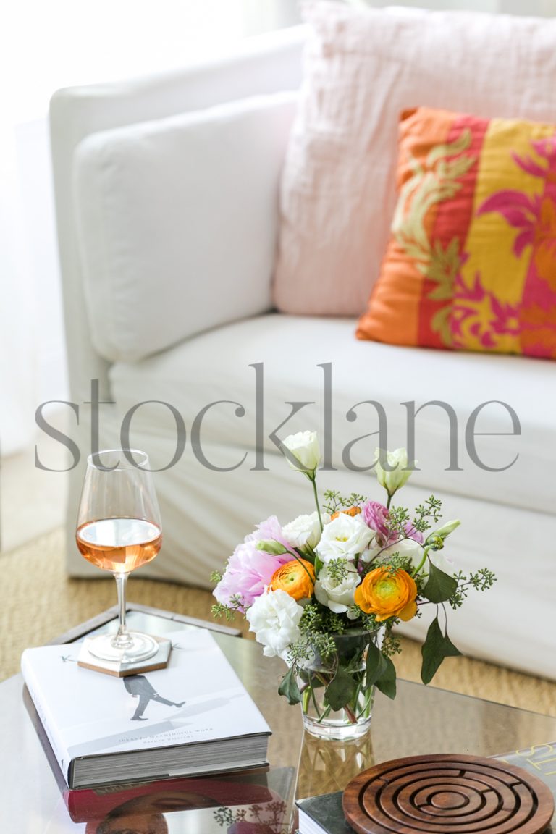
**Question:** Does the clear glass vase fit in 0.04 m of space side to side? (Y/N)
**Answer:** N

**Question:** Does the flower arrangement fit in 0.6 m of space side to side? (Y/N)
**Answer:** Y

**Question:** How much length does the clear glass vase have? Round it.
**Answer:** 0.1 m

